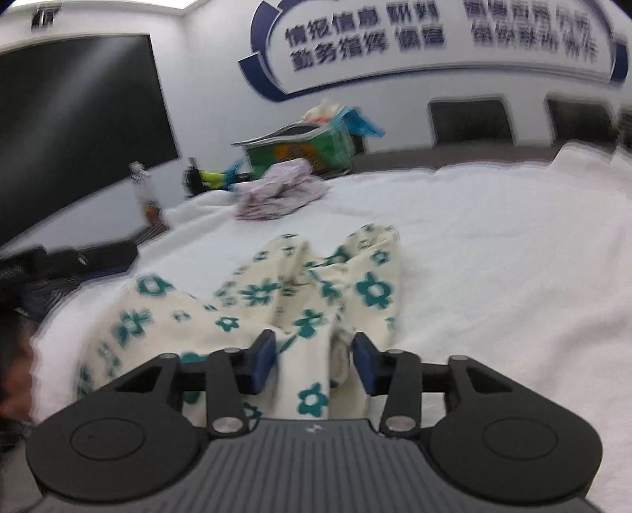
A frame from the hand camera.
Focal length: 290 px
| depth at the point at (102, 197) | 66 in |
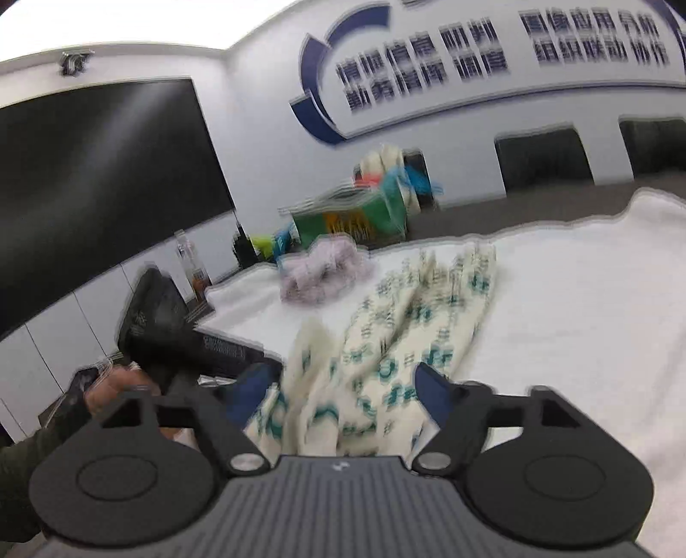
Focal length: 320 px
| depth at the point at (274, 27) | 88 in |
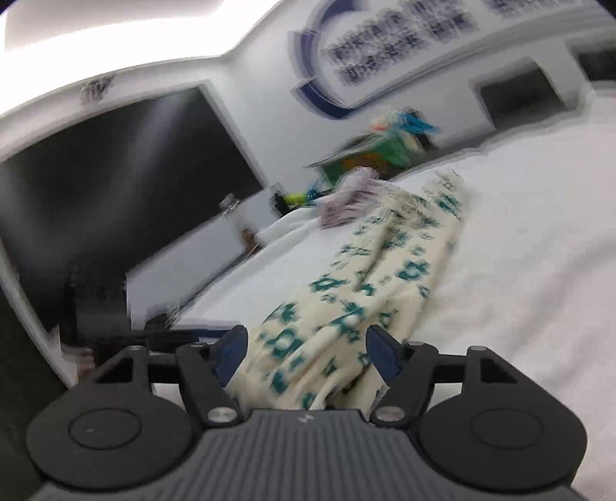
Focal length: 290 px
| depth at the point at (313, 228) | 27 in |
